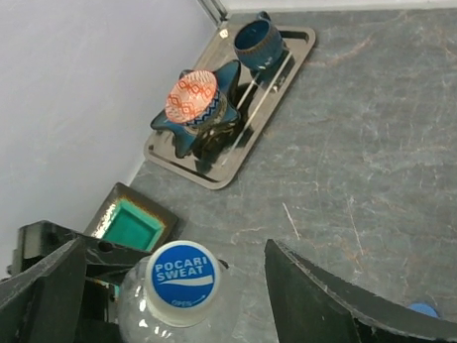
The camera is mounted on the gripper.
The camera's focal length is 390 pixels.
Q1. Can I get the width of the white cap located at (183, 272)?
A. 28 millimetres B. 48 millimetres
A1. A

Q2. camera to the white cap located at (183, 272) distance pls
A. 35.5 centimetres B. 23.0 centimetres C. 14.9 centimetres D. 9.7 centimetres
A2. C

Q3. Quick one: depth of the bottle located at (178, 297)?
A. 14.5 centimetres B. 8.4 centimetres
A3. A

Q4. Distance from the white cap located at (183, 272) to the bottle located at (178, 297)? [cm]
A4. 1.0 centimetres

